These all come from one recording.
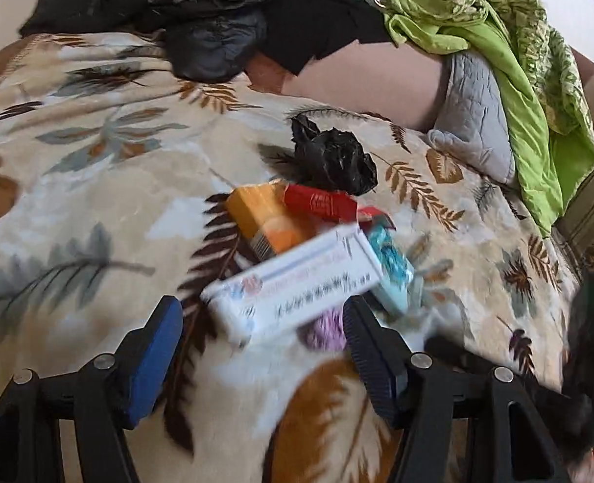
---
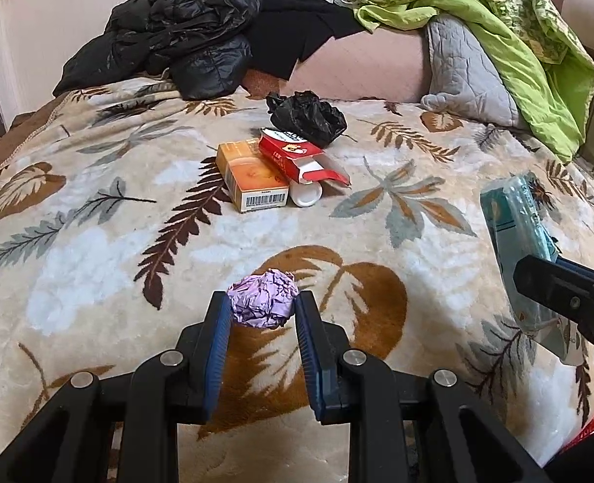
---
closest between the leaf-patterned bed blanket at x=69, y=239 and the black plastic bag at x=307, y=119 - the leaf-patterned bed blanket
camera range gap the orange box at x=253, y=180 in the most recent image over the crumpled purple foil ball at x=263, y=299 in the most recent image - 151 mm
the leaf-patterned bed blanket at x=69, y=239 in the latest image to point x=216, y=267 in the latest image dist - 133 mm
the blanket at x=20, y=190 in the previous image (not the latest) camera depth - 181 mm
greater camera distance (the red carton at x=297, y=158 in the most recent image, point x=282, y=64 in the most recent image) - point x=282, y=64 in the most recent image
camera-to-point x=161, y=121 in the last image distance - 421 mm
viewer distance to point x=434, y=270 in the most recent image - 225 mm
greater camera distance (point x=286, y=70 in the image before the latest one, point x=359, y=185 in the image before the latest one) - point x=286, y=70 in the image before the latest one
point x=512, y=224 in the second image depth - 115 mm
